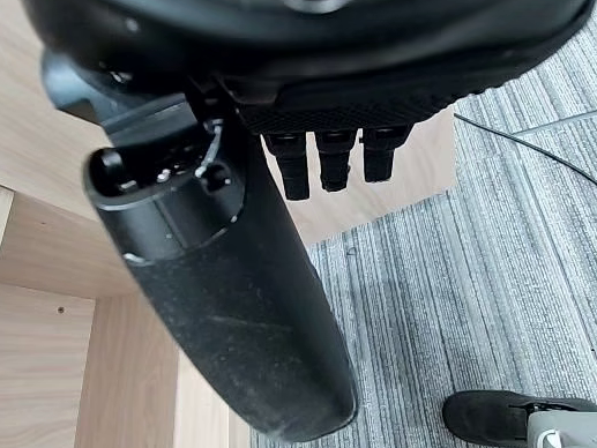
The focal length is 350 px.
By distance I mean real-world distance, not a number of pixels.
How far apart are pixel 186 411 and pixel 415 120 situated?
0.625 meters

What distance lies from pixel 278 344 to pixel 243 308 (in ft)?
0.039

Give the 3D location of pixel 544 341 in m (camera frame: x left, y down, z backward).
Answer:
(-0.337, 0.160, -0.497)

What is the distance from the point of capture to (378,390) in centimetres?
56.0

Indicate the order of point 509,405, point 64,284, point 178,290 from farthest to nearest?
point 64,284, point 509,405, point 178,290

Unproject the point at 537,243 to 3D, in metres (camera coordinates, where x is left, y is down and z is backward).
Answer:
(-0.356, 0.028, -0.538)

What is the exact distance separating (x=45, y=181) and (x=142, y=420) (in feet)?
1.462

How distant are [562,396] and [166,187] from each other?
0.601m

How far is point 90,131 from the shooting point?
11.47 inches

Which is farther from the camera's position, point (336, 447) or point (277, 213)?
point (336, 447)

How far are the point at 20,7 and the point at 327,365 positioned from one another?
0.873 ft

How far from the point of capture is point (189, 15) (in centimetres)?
4.1

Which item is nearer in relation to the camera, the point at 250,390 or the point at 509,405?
the point at 250,390

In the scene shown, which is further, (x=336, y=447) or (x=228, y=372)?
(x=336, y=447)

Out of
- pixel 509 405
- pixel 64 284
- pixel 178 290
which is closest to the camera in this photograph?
pixel 178 290

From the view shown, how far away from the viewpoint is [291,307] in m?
0.067

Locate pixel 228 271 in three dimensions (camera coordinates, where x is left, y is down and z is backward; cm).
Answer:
(1.2, 0.8, -5.8)

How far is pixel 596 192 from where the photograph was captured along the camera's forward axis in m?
0.527

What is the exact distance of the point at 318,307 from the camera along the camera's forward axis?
0.245ft

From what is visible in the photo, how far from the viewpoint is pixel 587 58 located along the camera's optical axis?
23.30 inches

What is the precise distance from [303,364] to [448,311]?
54.7cm

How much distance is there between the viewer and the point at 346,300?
625 millimetres

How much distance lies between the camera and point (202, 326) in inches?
2.39
